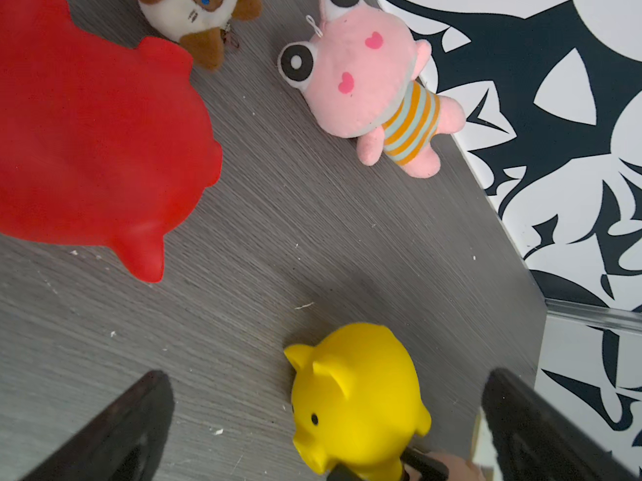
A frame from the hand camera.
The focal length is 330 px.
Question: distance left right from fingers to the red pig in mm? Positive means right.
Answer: -103

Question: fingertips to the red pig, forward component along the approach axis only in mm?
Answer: 66

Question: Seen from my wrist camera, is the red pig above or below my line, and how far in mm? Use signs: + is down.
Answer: -55

